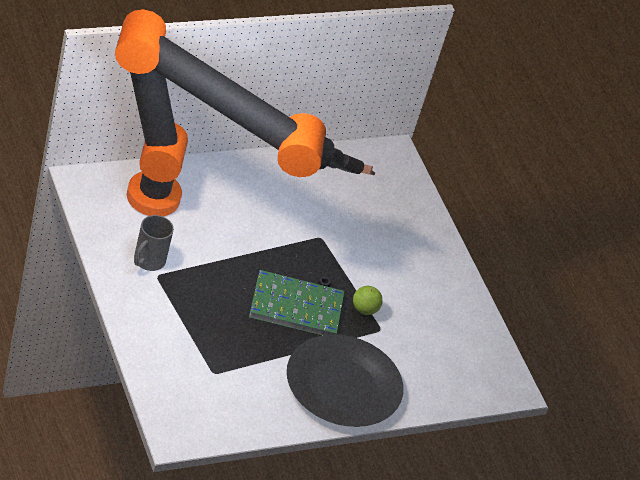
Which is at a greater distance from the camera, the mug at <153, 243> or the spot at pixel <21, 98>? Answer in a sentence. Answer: I'd go with the spot at pixel <21, 98>.
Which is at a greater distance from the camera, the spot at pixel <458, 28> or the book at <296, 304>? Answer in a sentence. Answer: I'd go with the spot at pixel <458, 28>.
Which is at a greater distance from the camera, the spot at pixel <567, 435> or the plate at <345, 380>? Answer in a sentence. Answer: I'd go with the spot at pixel <567, 435>.
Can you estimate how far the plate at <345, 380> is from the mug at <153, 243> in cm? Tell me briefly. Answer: ~54 cm
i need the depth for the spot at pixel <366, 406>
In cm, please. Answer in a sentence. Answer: That's 484 cm.
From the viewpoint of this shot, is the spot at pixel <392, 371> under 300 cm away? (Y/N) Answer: N
